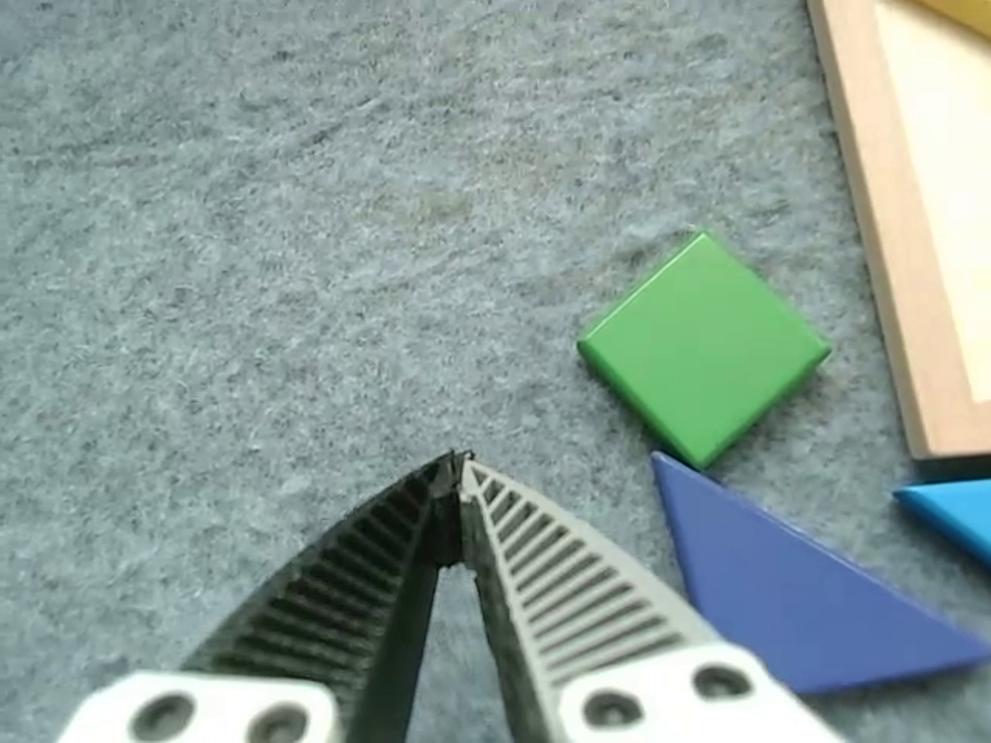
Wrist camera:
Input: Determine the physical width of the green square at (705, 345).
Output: approximately 3.6 centimetres
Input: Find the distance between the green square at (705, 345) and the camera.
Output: approximately 13.6 centimetres
